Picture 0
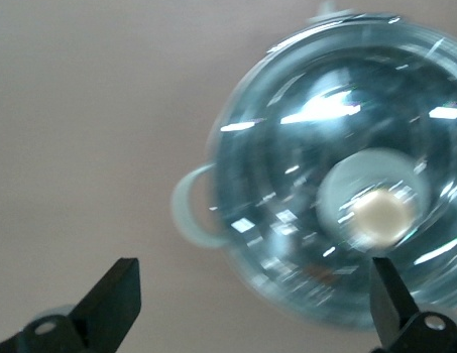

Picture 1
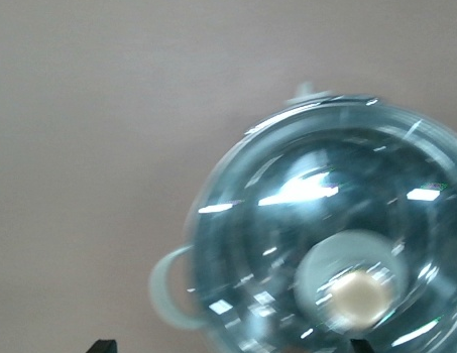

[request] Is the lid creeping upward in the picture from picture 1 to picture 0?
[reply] Yes.
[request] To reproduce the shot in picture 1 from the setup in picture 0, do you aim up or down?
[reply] Up.
